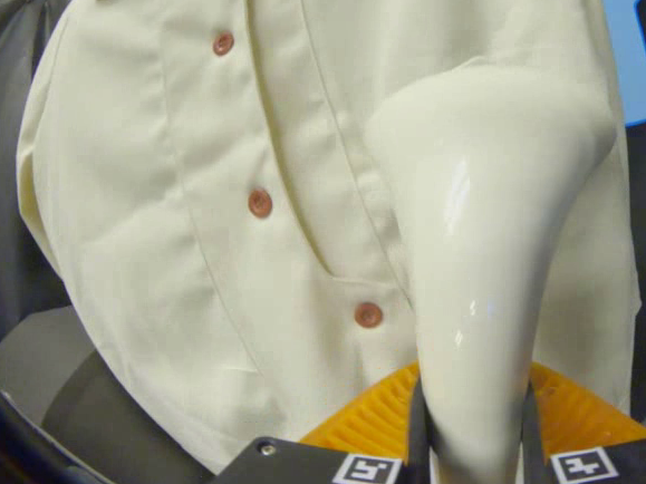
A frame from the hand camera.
Prompt: Taking depth into account, what's the distance between the spot at pixel [545, 380] and the spot at pixel [295, 434]?
Response: 161 mm

Prompt: camera to the spot at pixel [295, 434] longer than camera to the spot at pixel [485, 292]? Answer yes or no.
Response: Yes

Prompt: If I'm looking through this camera, how far away is the spot at pixel [588, 400]?
Response: 84 mm

Prompt: How far into the scene is the spot at pixel [495, 326], counting from the camera?
Response: 96 mm

